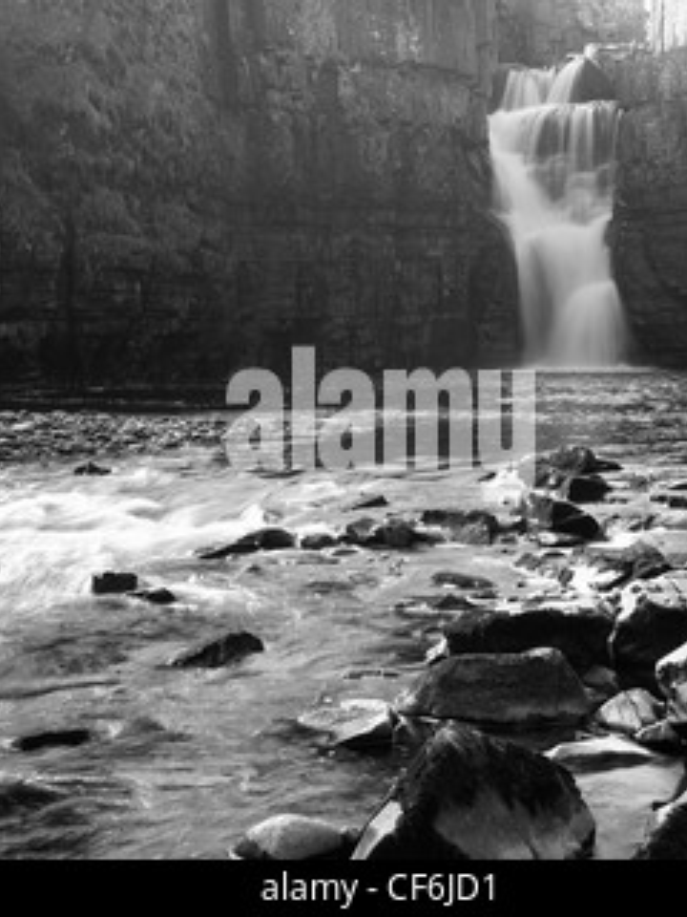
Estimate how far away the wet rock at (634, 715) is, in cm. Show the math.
Edge pixels: (594, 716), (665, 716)
True span ≈ 34.1 cm
Span in the image = 665 - 594 = 71 px
Focal length ≈ 1040 px
Distance from the camera = focal length × true span / span in the image = 1040 × 34.1 / 71 = 499.5 cm
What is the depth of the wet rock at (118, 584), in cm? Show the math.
Edge pixels: (91, 584), (139, 581)
True span ≈ 38.4 cm
Span in the image = √((139 - 91)² + (584 - 581)²) = 48 px
Distance from the camera = focal length × true span / span in the image = 1040 × 38.4 / 48 = 832.0 cm
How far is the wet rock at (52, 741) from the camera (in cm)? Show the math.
Edge pixels: (11, 744), (92, 733)
True span ≈ 40.7 cm
Span in the image = √((92 - 11)² + (744 - 733)²) = 82 px
Distance from the camera = focal length × true span / span in the image = 1040 × 40.7 / 82 = 516.2 cm
